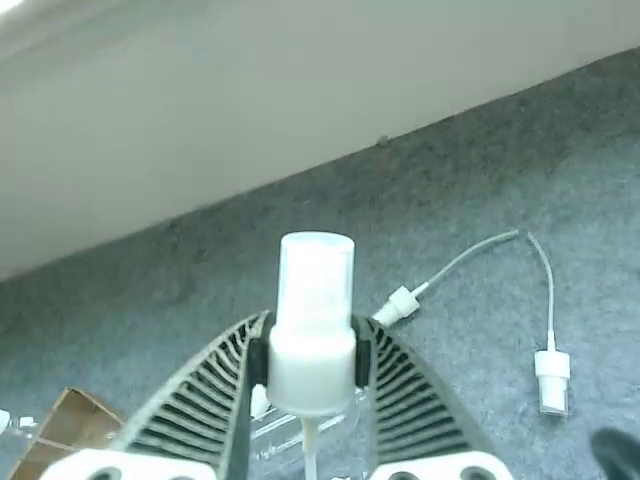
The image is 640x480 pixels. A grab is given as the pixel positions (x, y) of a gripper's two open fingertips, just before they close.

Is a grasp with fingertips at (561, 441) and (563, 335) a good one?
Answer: No

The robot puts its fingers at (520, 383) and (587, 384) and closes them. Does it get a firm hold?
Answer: Yes

